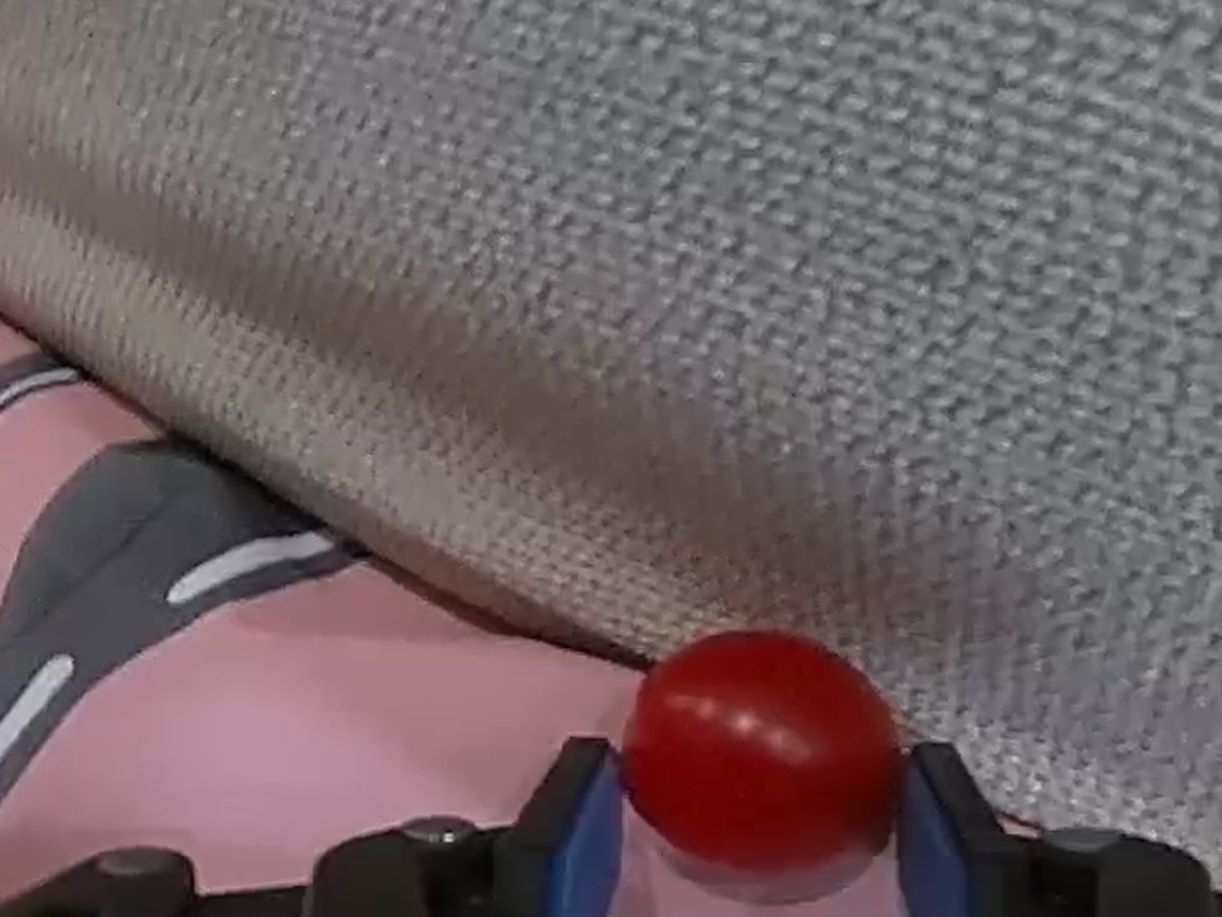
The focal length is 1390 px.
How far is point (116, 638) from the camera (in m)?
0.174
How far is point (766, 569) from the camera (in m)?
0.144
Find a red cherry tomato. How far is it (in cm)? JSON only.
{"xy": [759, 748], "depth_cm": 13.1}
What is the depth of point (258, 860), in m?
0.159
